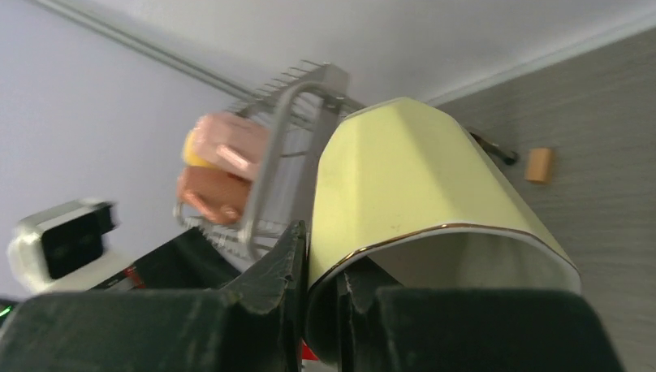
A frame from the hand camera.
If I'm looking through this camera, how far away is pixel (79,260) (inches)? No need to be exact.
around 10in
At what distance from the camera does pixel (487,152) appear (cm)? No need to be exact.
around 57cm
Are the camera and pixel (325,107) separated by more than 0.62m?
no
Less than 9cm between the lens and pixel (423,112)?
no
